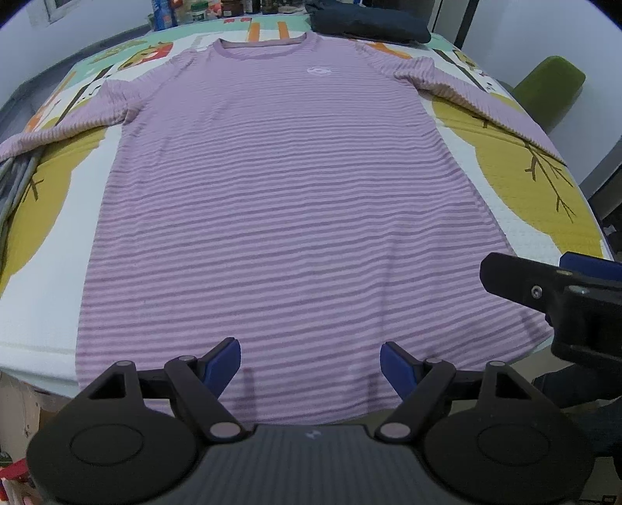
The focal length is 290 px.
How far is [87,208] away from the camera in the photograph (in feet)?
0.785

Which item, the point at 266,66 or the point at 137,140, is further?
the point at 266,66

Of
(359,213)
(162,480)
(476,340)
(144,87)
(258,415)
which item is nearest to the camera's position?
(162,480)

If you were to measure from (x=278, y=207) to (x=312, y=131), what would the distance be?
115mm

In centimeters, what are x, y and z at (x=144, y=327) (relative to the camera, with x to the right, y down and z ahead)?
(-12.8, 4.0, 19.4)

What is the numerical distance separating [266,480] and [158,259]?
21.8cm

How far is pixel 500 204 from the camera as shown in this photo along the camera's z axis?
0.287m

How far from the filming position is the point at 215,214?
9.47 inches

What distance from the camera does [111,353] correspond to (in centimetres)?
18.2

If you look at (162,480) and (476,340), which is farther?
(476,340)

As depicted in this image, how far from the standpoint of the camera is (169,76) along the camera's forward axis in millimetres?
354

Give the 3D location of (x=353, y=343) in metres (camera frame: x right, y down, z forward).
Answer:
(0.030, 0.048, 0.200)

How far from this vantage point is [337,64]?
383 mm

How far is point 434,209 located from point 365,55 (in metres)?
0.371

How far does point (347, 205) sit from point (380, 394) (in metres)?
0.159

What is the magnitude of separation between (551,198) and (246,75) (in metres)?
0.494

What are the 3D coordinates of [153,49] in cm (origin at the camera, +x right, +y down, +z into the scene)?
(-38.0, -54.9, 46.4)

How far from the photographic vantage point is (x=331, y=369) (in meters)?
0.194

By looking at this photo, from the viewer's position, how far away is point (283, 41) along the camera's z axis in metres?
0.419

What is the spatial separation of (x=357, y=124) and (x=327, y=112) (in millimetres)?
41

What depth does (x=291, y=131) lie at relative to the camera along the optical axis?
29.3 centimetres

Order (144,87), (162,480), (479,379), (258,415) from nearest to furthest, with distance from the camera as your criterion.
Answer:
(162,480)
(479,379)
(258,415)
(144,87)

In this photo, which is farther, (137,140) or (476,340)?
(137,140)
